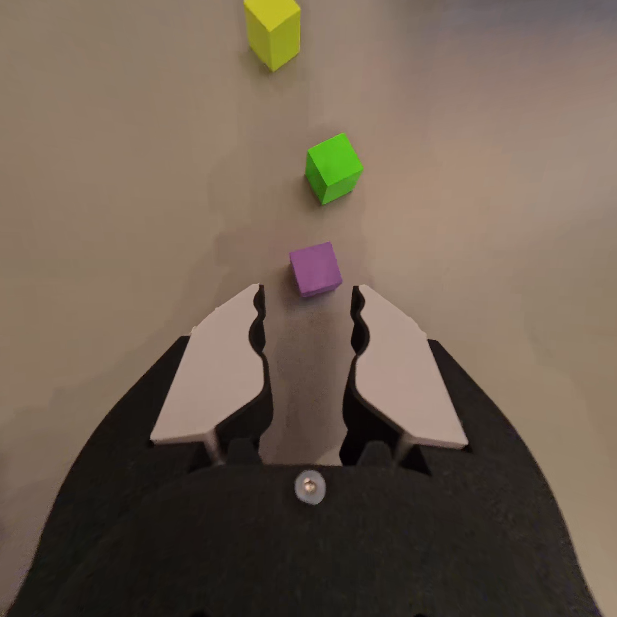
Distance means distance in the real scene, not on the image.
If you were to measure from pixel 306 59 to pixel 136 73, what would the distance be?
0.12m

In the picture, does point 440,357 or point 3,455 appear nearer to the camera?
point 440,357

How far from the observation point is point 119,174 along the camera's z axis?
16.9 cm

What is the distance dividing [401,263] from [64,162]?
23.0 cm

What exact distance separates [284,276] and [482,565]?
0.15m

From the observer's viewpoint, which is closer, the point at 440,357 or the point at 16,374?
the point at 440,357

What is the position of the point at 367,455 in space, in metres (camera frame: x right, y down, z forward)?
(0.013, 0.033, 0.058)

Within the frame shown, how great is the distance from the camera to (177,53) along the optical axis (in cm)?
17.7

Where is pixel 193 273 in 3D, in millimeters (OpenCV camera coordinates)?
(-75, -23, 168)

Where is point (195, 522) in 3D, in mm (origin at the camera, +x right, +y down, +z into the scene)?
(-19, 37, 45)

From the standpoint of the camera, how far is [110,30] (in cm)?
17.5

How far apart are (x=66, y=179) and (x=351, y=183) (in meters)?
0.18

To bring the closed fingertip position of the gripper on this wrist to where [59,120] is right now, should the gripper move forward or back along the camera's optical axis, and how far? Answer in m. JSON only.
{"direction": "forward", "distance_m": 0.026}

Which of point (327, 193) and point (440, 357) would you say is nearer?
point (440, 357)

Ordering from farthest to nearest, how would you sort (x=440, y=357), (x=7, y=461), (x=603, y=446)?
(x=603, y=446), (x=7, y=461), (x=440, y=357)

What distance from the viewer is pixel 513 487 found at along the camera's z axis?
0.05m

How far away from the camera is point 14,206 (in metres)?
0.16

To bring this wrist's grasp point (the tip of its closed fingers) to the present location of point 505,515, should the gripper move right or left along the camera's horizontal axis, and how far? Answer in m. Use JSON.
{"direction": "right", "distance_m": 0.037}

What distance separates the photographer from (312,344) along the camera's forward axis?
17.0 centimetres

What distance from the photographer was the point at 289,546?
1.66 inches

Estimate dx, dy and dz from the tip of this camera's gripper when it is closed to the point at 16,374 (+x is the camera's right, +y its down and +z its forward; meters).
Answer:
(-0.177, 0.050, 0.013)

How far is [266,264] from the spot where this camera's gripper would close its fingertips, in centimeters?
4.4

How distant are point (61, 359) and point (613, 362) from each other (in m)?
0.36

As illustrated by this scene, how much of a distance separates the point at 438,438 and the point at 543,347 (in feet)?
0.58

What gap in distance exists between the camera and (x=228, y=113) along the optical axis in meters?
0.18

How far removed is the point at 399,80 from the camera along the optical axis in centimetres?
18.7

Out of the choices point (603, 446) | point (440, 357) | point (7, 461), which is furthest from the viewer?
point (603, 446)
